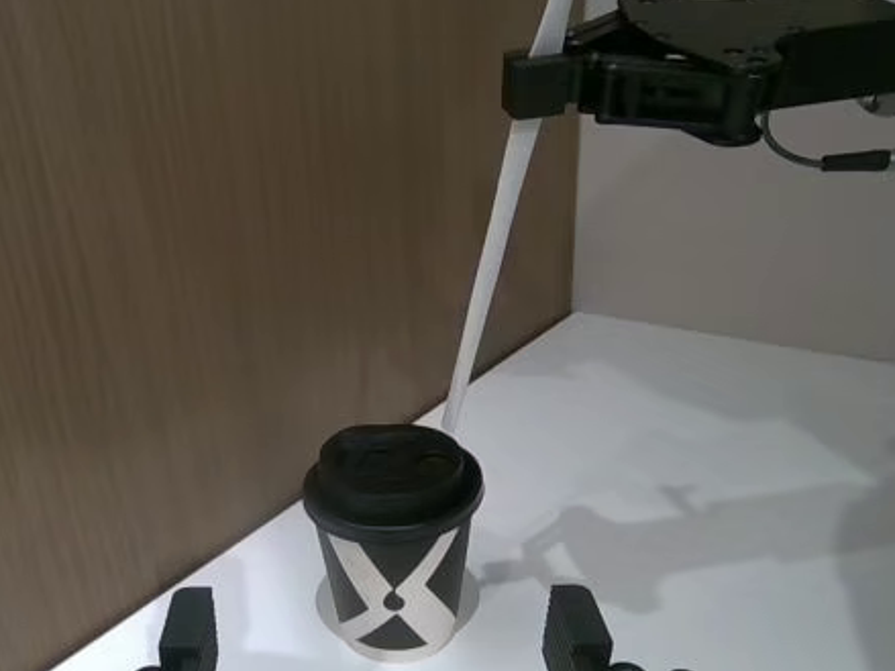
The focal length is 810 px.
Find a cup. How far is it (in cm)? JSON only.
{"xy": [396, 547], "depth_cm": 37.3}
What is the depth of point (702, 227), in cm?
76.9
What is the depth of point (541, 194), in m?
0.76
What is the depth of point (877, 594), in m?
0.45
